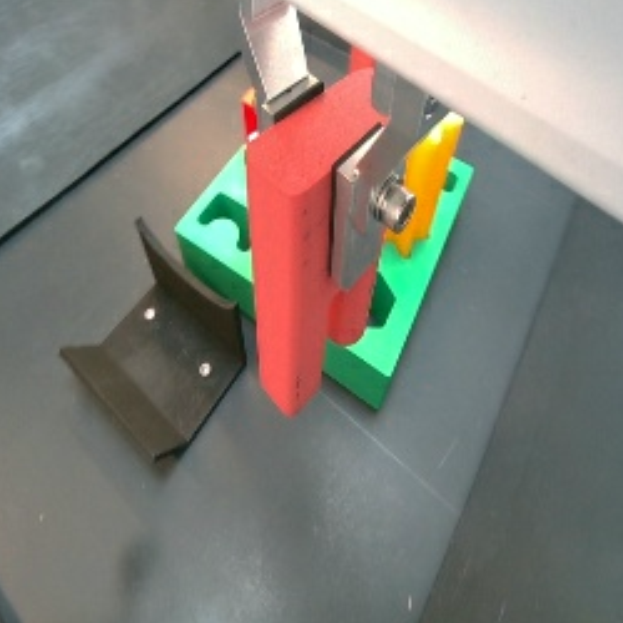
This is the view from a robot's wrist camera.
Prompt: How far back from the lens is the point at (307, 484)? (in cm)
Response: 32.5

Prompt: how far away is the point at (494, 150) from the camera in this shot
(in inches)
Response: 20.6

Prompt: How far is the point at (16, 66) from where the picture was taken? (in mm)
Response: 426

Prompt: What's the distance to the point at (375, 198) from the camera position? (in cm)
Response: 11.5

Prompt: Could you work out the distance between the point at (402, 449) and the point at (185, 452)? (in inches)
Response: 7.4

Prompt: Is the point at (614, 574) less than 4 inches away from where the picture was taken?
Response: No.

